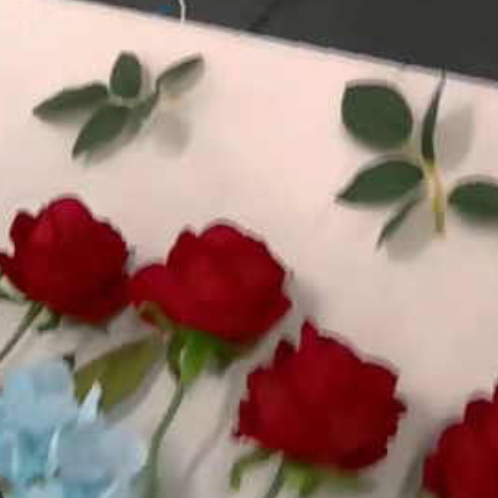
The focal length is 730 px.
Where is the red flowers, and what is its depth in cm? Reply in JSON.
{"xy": [318, 395], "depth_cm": 34.5}
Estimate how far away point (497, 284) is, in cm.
42.0
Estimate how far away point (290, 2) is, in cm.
170.0
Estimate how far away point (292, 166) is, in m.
0.506
